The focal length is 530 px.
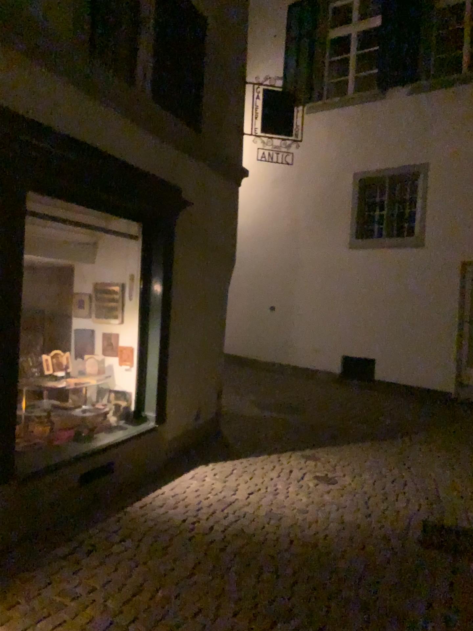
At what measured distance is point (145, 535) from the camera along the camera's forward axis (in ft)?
11.0

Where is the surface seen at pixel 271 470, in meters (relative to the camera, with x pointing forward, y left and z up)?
(4.74, -0.32, -1.45)

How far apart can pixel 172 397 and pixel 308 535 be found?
1813mm

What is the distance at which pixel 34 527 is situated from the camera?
10.4ft

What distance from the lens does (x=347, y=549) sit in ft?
11.2

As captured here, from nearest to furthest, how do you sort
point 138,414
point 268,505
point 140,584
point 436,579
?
1. point 140,584
2. point 436,579
3. point 268,505
4. point 138,414

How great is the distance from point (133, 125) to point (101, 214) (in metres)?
0.71

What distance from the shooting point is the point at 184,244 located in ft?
15.9

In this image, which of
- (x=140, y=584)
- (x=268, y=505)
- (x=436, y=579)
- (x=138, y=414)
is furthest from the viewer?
(x=138, y=414)

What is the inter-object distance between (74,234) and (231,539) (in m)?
2.71

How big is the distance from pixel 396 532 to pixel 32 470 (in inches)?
98.5

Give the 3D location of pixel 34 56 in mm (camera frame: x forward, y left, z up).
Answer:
(3021, 1148, 1438)

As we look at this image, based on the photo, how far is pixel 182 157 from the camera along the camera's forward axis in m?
4.75

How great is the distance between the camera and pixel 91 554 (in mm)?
3027

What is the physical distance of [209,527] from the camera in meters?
3.54

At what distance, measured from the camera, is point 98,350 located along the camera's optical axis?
4.69 meters

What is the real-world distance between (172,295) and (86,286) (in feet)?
2.52

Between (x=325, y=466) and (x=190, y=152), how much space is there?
3178 mm

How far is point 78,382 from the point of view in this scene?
455 centimetres

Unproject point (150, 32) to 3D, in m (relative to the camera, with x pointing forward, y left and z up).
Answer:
(4.25, 0.69, 2.22)

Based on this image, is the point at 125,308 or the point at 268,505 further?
the point at 125,308

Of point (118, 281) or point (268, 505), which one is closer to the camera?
point (268, 505)
